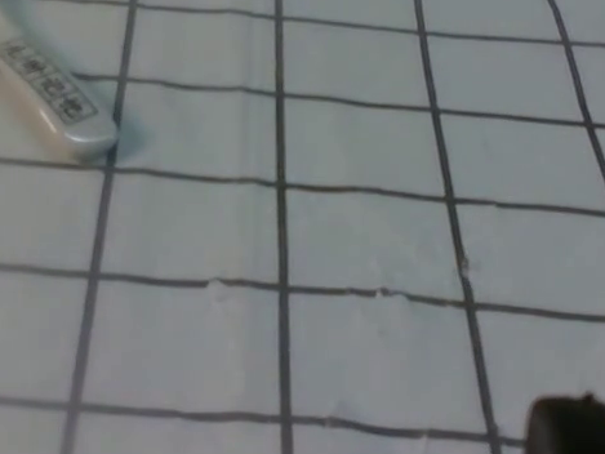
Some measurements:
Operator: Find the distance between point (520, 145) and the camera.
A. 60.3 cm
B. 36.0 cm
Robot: B
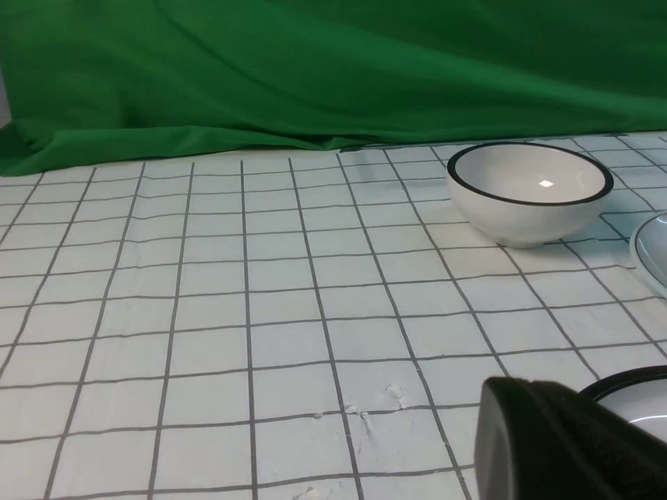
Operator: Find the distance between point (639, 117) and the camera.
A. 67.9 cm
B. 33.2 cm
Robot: A
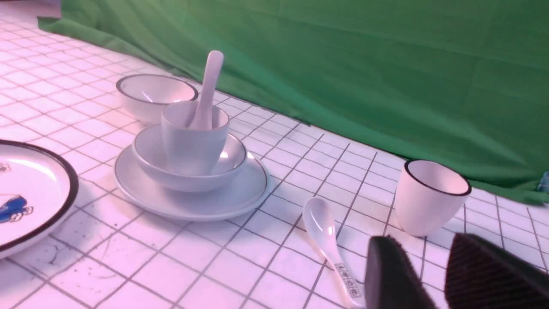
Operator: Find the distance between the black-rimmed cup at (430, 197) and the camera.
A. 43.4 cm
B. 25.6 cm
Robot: A
